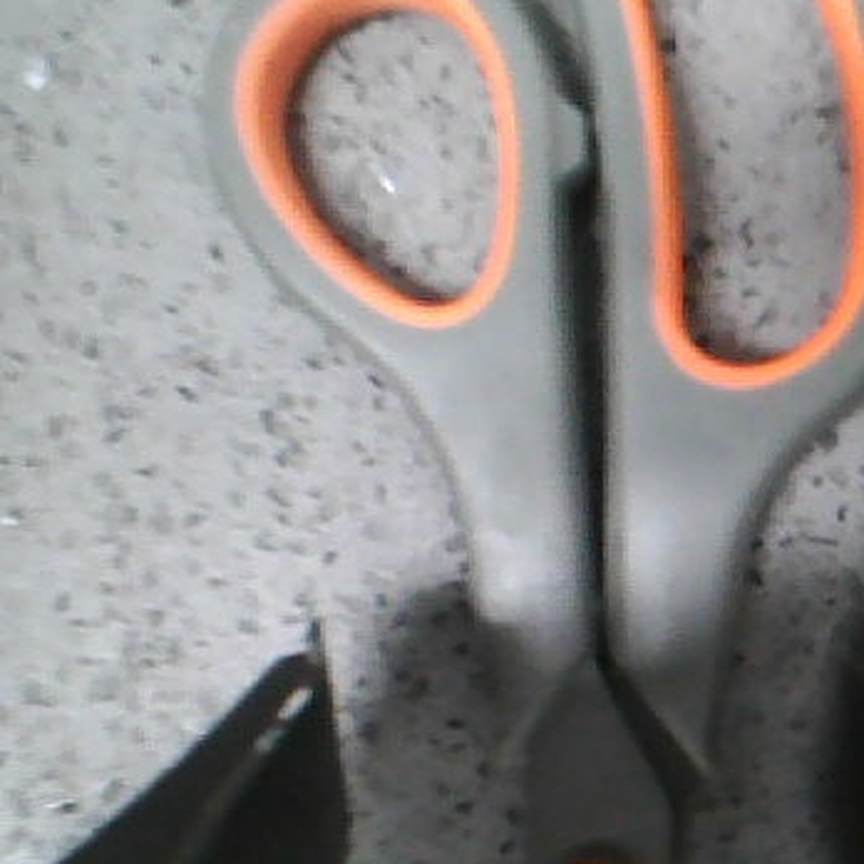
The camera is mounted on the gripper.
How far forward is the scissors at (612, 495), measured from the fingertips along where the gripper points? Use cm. 2.0 centimeters.
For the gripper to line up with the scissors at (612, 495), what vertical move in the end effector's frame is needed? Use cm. Up by 1.6 centimeters.
